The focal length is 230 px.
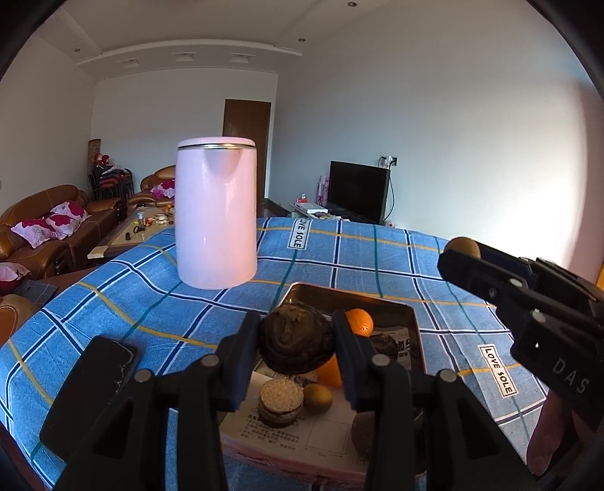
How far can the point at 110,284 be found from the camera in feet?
0.801

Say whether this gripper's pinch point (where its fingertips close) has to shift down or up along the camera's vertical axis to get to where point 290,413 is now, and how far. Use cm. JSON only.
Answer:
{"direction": "down", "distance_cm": 7.7}

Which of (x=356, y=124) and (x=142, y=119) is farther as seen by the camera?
(x=142, y=119)

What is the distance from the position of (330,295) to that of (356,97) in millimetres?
2314

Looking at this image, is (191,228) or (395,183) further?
(395,183)

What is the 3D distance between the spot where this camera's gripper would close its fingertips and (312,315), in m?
0.024

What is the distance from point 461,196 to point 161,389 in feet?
5.225

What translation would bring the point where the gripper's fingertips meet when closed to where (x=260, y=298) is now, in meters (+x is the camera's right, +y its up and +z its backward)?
(-0.049, -0.021, -0.185)

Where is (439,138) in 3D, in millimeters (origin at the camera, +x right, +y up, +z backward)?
(973, 808, -1176)

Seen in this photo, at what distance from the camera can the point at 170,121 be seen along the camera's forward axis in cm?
303.2

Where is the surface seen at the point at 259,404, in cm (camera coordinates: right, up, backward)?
(-2.7, -11.0, -14.9)

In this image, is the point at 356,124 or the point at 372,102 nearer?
the point at 372,102

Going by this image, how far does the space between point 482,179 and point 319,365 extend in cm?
149.4

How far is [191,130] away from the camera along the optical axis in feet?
10.760

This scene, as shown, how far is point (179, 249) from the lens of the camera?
314 millimetres

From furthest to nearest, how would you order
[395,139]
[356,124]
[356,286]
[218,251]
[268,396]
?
[356,124] → [395,139] → [356,286] → [218,251] → [268,396]

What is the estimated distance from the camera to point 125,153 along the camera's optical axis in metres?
2.866

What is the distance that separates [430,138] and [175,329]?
1.744 m

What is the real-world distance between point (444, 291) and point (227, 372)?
0.419 meters

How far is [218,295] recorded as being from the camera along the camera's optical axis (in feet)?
1.022

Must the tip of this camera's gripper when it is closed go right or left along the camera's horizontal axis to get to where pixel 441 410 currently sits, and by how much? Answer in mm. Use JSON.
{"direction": "right", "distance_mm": 46}

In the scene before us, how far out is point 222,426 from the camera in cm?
13.9

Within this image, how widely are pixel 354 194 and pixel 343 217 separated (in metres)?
0.248

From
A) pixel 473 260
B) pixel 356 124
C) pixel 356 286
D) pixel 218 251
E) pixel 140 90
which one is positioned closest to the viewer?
pixel 473 260

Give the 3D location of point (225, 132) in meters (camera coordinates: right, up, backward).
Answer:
(-1.265, 2.290, -3.616)

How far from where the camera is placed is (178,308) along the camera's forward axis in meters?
0.271

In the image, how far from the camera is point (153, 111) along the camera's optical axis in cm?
280.2
